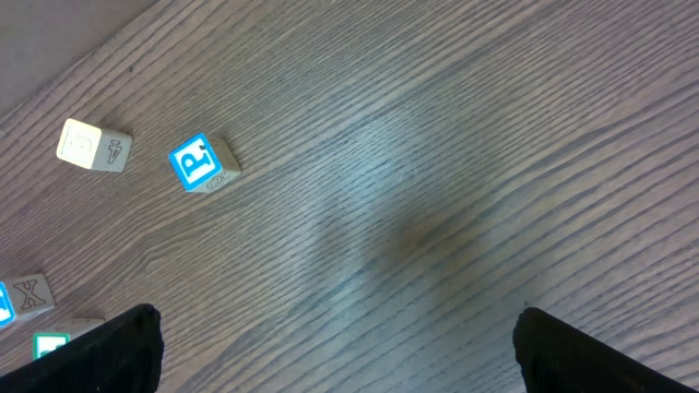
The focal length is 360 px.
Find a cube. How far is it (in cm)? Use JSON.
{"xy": [93, 147], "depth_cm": 24.5}
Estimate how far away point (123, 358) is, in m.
0.078
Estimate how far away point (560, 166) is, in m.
0.227
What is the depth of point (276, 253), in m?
0.256
